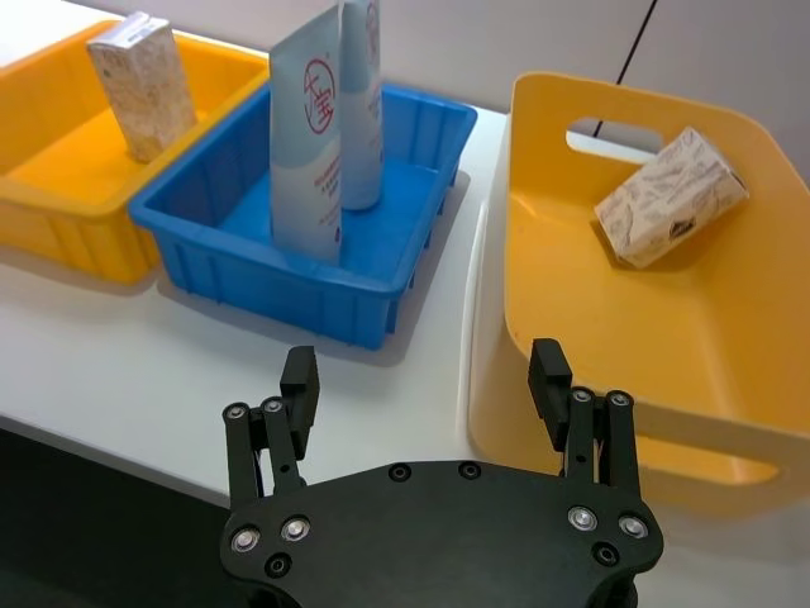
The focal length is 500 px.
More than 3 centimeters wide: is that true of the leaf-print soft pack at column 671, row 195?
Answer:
Yes.
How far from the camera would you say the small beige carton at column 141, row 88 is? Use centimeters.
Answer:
37.9 centimeters.
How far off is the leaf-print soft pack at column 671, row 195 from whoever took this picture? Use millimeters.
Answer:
383 millimeters.
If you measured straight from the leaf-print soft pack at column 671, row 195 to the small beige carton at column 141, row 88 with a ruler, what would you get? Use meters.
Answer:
0.418 meters.
